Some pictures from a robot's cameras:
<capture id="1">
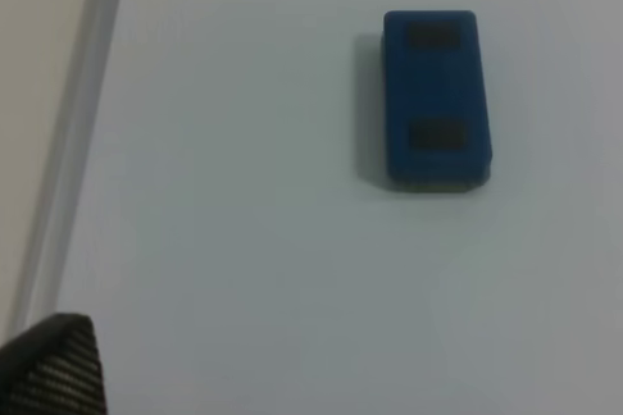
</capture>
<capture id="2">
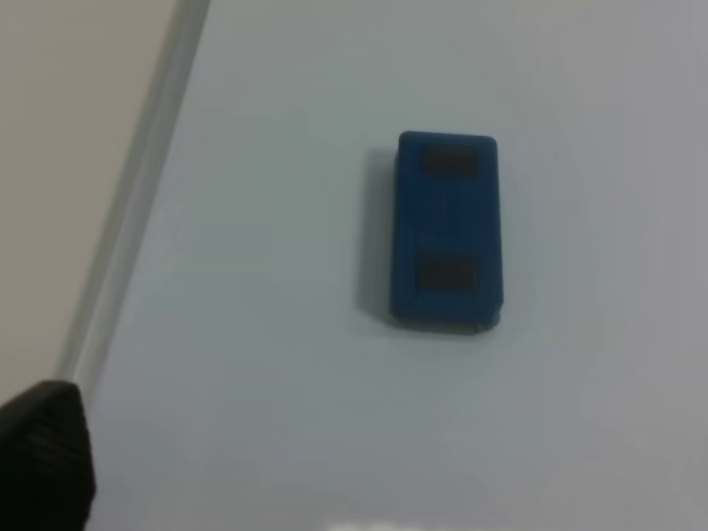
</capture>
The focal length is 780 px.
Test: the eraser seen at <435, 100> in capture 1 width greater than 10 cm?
Nope.

